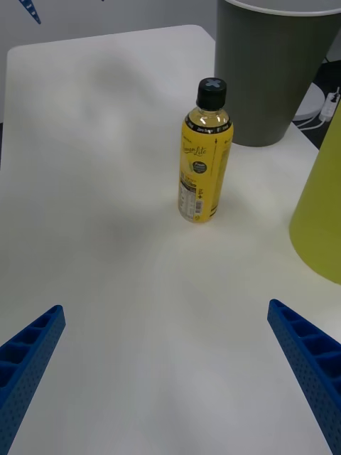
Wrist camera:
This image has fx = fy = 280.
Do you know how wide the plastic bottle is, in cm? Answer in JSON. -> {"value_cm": 6.0}
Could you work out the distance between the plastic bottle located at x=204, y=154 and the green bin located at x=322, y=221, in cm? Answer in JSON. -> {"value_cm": 16.7}
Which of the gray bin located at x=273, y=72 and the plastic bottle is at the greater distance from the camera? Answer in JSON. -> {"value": "gray bin"}
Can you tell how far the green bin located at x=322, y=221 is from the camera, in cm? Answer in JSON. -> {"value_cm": 34.3}
